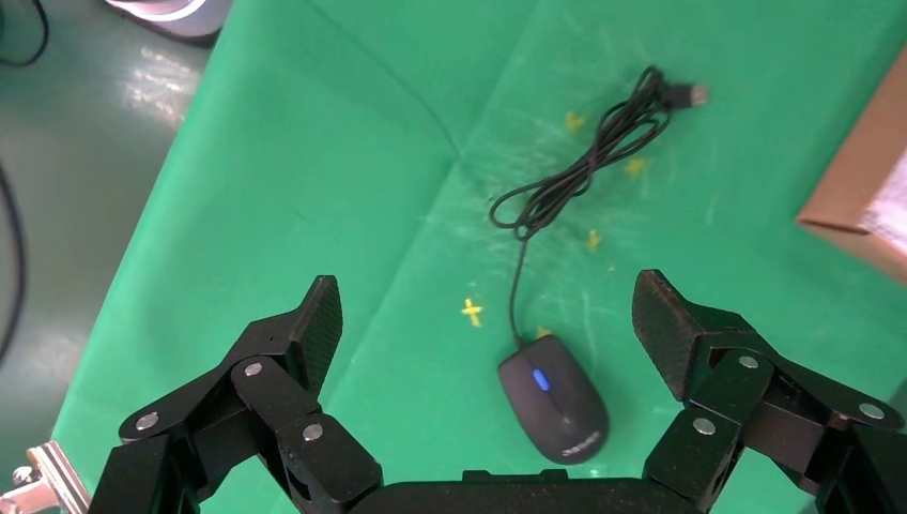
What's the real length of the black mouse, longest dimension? 96 mm.
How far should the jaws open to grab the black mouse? 60 mm.
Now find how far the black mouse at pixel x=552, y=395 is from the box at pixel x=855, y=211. 240 mm.
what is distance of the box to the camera 311 mm.
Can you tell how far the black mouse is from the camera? 336 mm.
